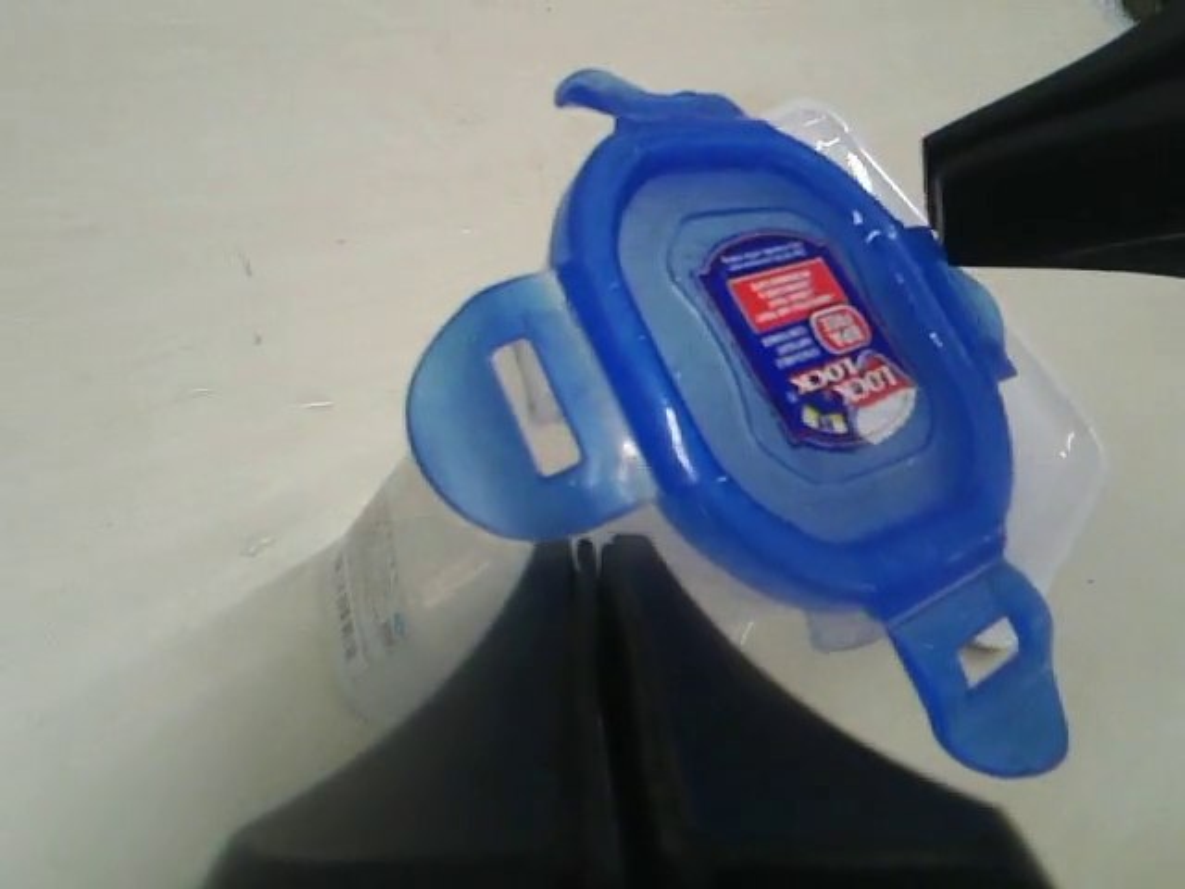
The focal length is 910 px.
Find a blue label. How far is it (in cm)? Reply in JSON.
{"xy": [837, 384], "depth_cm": 14.7}
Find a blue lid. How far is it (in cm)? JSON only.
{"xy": [774, 369], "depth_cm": 14.3}
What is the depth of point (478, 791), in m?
0.07
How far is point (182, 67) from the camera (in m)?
0.32
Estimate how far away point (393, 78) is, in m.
0.37
